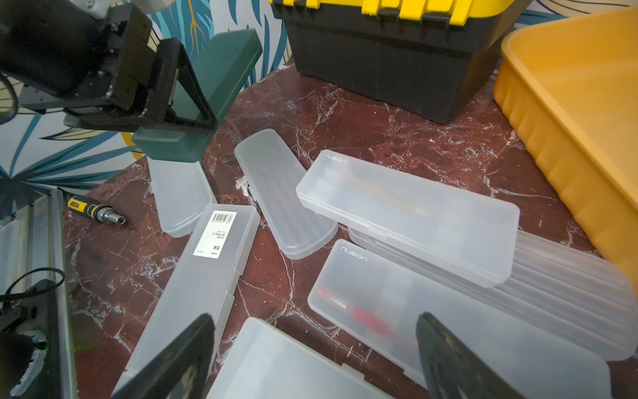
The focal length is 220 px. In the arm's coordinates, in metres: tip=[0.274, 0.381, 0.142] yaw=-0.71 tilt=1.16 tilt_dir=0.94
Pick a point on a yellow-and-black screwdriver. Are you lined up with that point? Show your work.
Yellow-and-black screwdriver: at (96, 210)
Going straight down, the gripper lands at: (340, 360)
Offset right in the picture ≈ -0.342 m
Offset up in the picture ≈ 0.170 m
Picture right, in the arm's axes = (cos(yaw), sin(yaw)) = (cos(-0.71), sin(-0.71)) = (0.758, -0.652)
Picture up, in the arm's axes = (-sin(yaw), cos(yaw)) = (0.652, 0.758)
Move = offset right * picture right + offset up * picture up = -0.342 * (0.758, -0.652) + 0.170 * (0.652, 0.758) = (-0.148, 0.352) m
Target = tip + move = (0.274, 0.381) + (-0.148, 0.352) = (0.126, 0.733) m
Distance to move = sqrt((-0.148)^2 + 0.352^2) = 0.382 m
Lined up (within 0.02 m)? 0.382 >= 0.02, so no
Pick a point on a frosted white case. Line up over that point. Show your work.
Frosted white case: at (179, 197)
Going straight down, the gripper lands at: (340, 360)
Offset right in the picture ≈ -0.216 m
Offset up in the picture ≈ 0.181 m
Picture right, in the arm's axes = (cos(yaw), sin(yaw)) = (cos(-0.71), sin(-0.71)) = (0.758, -0.652)
Picture up, in the arm's axes = (-sin(yaw), cos(yaw)) = (0.652, 0.758)
Move = offset right * picture right + offset up * picture up = -0.216 * (0.758, -0.652) + 0.181 * (0.652, 0.758) = (-0.046, 0.278) m
Target = tip + move = (0.274, 0.381) + (-0.046, 0.278) = (0.228, 0.659) m
Distance to move = sqrt((-0.046)^2 + 0.278^2) = 0.282 m
Lined up already (within 0.02 m)? 0.282 >= 0.02, so no
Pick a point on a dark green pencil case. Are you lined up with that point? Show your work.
Dark green pencil case: at (228, 69)
Going straight down, the gripper lands at: (340, 360)
Offset right in the picture ≈ -0.099 m
Offset up in the picture ≈ 0.244 m
Picture right, in the arm's axes = (cos(yaw), sin(yaw)) = (cos(-0.71), sin(-0.71)) = (0.758, -0.652)
Picture up, in the arm's axes = (-sin(yaw), cos(yaw)) = (0.652, 0.758)
Move = offset right * picture right + offset up * picture up = -0.099 * (0.758, -0.652) + 0.244 * (0.652, 0.758) = (0.084, 0.249) m
Target = tip + move = (0.274, 0.381) + (0.084, 0.249) = (0.358, 0.630) m
Distance to move = sqrt(0.084^2 + 0.249^2) = 0.263 m
Lined up (within 0.02 m)? 0.263 >= 0.02, so no
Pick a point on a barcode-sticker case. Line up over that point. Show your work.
Barcode-sticker case: at (207, 277)
Going straight down, the gripper lands at: (340, 360)
Offset right in the picture ≈ -0.132 m
Offset up in the picture ≈ 0.066 m
Picture right, in the arm's axes = (cos(yaw), sin(yaw)) = (cos(-0.71), sin(-0.71)) = (0.758, -0.652)
Picture up, in the arm's axes = (-sin(yaw), cos(yaw)) = (0.652, 0.758)
Move = offset right * picture right + offset up * picture up = -0.132 * (0.758, -0.652) + 0.066 * (0.652, 0.758) = (-0.057, 0.136) m
Target = tip + move = (0.274, 0.381) + (-0.057, 0.136) = (0.217, 0.517) m
Distance to move = sqrt((-0.057)^2 + 0.136^2) = 0.147 m
Lined up already (within 0.02 m)? 0.147 >= 0.02, so no
